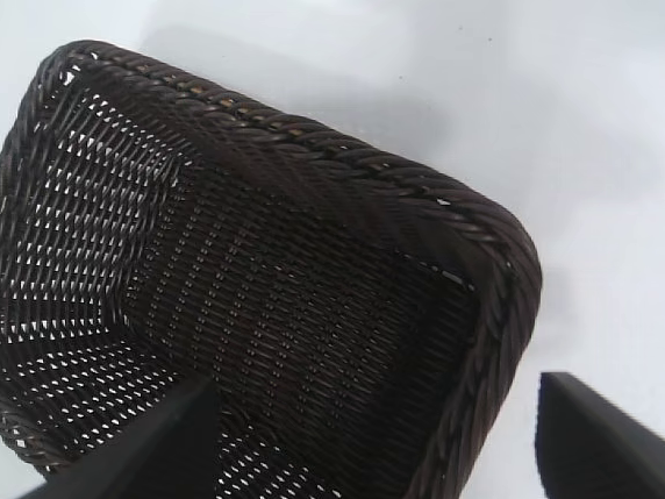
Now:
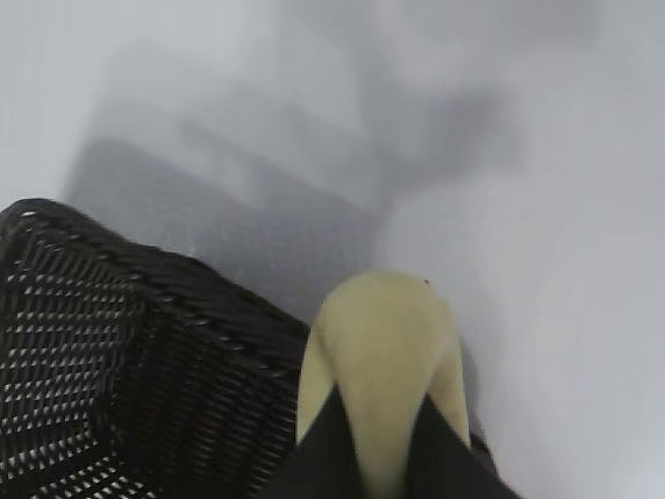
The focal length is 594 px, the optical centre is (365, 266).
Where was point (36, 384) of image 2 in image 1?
[56, 252]
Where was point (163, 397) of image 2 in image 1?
[176, 283]
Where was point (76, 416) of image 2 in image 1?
[91, 301]
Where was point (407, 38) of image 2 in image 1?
out of view
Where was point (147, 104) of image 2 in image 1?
[185, 33]
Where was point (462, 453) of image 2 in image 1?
on the gripper
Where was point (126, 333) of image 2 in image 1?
[146, 222]
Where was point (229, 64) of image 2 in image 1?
out of view
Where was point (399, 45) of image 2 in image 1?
out of view
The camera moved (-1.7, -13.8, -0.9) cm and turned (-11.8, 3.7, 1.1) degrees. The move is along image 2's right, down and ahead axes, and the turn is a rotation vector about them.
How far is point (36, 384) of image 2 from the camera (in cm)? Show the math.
Same point in image 1: (56, 252)
Lens distortion: small
Without the rotation = (56, 252) rotated by (11.8, -3.7, -1.1) degrees = (-5, 131)
Disparity in y = 131 − 384 = -253 px
Pixels from centre = 131 − 266 = -135 px
Depth = (focal length × move down − pixels from centre × move ahead) / disparity = (594 × (-13.8) − (-135) × (-0.9)) / (-253) = (-8197.2 − 121.5) / (-253) = -8318.7 / (-253) = 32.9 cm
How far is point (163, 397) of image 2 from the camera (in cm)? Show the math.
Same point in image 1: (176, 283)
Lens distortion: small
Without the rotation = (176, 283) rotated by (11.8, -3.7, -1.1) degrees = (129, 163)
Disparity in y = 163 − 397 = -234 px
Pixels from centre = 163 − 266 = -103 px
Depth = (focal length × move down − pixels from centre × move ahead) / disparity = (594 × (-13.8) − (-103) × (-0.9)) / (-234) = (-8197.2 − 92.7) / (-234) = -8289.9 / (-234) = 35.4 cm
